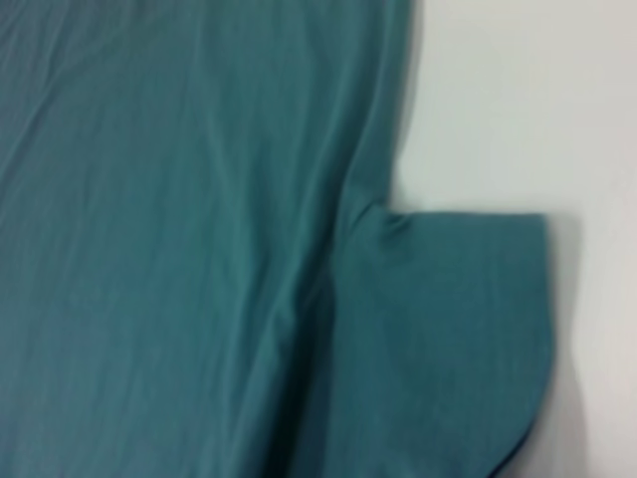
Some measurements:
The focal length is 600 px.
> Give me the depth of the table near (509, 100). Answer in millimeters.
257 mm from the camera.
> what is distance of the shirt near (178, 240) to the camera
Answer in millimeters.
Depth: 341 mm.
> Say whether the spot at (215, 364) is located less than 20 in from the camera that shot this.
yep
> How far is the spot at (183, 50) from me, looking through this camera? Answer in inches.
Approximately 16.1 in.
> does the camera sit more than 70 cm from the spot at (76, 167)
nope
